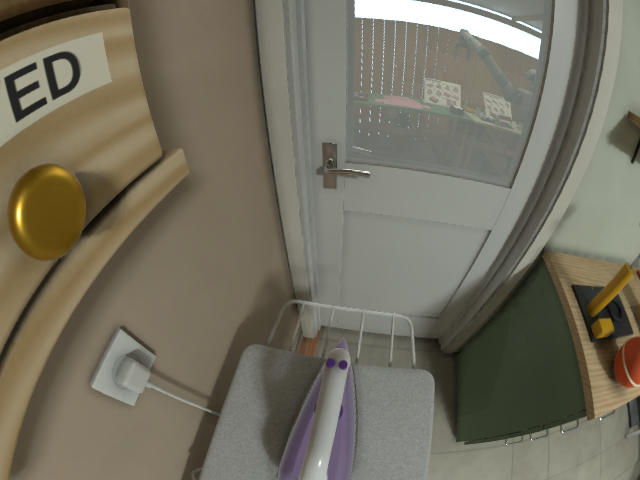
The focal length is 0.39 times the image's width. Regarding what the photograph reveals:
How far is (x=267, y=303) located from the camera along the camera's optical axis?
2.437 ft

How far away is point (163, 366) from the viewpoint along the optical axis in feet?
0.958

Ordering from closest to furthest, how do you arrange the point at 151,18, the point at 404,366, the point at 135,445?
1. the point at 151,18
2. the point at 135,445
3. the point at 404,366

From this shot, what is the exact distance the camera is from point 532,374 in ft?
1.731

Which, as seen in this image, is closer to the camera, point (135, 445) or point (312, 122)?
point (135, 445)

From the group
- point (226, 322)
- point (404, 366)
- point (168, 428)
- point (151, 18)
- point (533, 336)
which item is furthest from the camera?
point (404, 366)

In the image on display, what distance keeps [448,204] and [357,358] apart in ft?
1.734

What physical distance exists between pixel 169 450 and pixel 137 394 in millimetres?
172

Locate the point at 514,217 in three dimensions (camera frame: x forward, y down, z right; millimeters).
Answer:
(650, -75, 647)

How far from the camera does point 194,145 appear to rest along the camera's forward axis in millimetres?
327

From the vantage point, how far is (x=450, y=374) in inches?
43.99

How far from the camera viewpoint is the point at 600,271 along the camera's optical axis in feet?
1.616

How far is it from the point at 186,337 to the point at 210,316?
78mm

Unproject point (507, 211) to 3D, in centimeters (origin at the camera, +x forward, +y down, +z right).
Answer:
(64.5, -9.2, 60.8)

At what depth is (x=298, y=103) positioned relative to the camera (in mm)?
531

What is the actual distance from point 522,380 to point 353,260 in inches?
32.19

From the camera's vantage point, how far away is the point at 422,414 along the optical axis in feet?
1.100

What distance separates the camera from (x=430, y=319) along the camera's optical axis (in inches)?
45.14

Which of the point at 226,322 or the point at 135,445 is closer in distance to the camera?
the point at 135,445

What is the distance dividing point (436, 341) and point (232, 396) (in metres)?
1.278

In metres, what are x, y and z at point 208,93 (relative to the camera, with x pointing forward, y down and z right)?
(0.325, -0.236, -0.179)

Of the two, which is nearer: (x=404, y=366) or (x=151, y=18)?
(x=151, y=18)

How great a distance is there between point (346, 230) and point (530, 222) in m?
0.647
